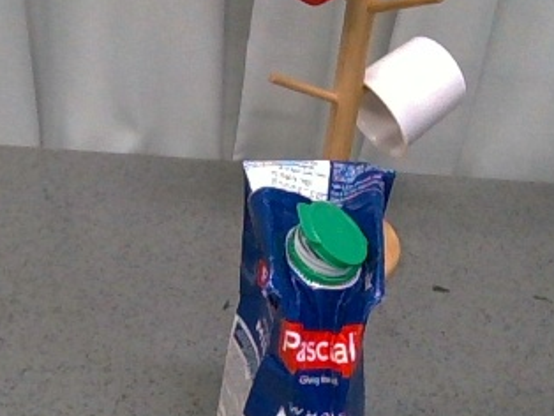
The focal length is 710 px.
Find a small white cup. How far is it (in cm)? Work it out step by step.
Pixel: (415, 85)
Endpoints: (363, 131), (447, 53)
Span in pixels = √((447 − 363)² + (131 − 53)²) = 115 px
Actual span ≈ 9.0 cm
Depth = focal length × actual span / span in pixels = 710 × 9.0 / 115 = 55.6 cm
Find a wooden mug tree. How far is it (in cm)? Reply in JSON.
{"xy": [364, 6], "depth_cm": 47.4}
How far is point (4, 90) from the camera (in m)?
0.689
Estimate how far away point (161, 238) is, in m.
0.598
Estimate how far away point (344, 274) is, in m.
0.273
